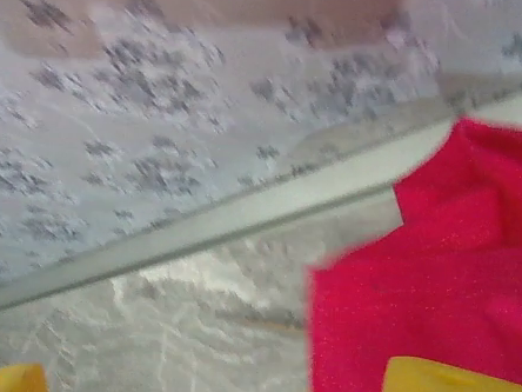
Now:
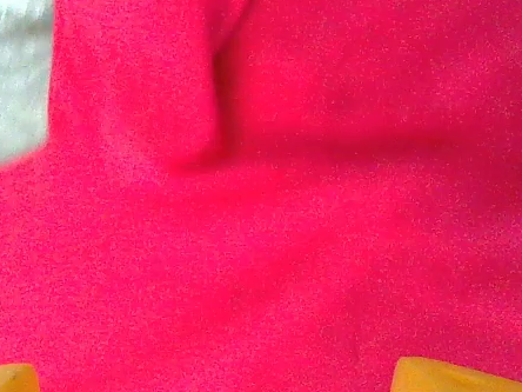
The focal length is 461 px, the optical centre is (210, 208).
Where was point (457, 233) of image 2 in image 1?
out of view
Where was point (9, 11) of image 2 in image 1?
[233, 295]
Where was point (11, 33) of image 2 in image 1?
[230, 314]
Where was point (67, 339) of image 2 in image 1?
out of view
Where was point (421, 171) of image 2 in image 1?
out of view
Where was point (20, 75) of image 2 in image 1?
[235, 353]
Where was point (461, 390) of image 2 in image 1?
on the gripper
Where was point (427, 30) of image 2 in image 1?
out of view
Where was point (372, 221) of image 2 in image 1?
out of view
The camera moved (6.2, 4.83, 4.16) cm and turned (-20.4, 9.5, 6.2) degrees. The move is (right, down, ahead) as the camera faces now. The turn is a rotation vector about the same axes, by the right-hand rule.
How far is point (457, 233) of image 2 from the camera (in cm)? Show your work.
Match in image 1: out of view, so can't triangulate
Depth ≈ 12.1 cm
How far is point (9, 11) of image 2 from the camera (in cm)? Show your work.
Match in image 1: (233, 295)
Lens distortion: small
Without the rotation = (233, 295) rotated by (20.4, -9.5, -6.2) degrees = (156, 130)
Shift in x = 156 - 9 = 147 px
Pixels from centre = 156 - 210 = -54 px
Depth = (focal length · move right - pixels from centre · move ahead) / shift = (461 · 6.2 - (-54) · 4.16) / 147 = (2858.2 - (-224.64)) / 147 = 3082.84 / 147 = 21.0 cm
